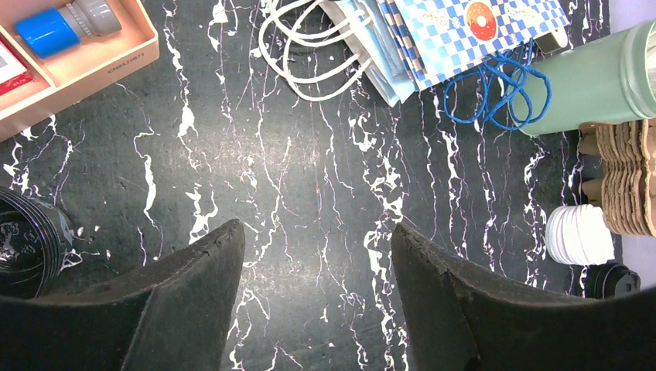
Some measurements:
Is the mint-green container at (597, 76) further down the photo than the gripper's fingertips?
No.
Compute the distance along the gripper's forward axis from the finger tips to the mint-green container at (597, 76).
Close to 25.9 cm.
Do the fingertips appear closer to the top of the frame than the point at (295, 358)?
Yes.
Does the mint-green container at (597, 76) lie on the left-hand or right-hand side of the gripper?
The mint-green container at (597, 76)? right.
